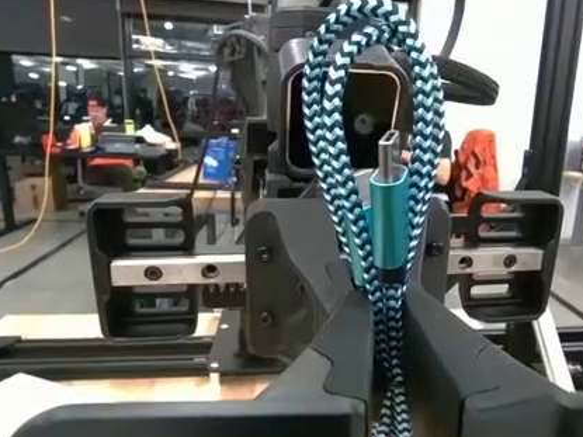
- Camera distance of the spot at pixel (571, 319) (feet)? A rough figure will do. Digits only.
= 9
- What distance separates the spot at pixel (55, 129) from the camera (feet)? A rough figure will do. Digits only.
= 13
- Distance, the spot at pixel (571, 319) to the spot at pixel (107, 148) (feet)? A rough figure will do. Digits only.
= 12
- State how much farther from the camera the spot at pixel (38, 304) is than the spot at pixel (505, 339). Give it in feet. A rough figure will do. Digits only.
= 7
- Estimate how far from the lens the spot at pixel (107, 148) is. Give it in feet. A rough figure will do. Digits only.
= 13
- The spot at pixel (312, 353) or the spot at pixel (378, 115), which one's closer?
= spot at pixel (312, 353)
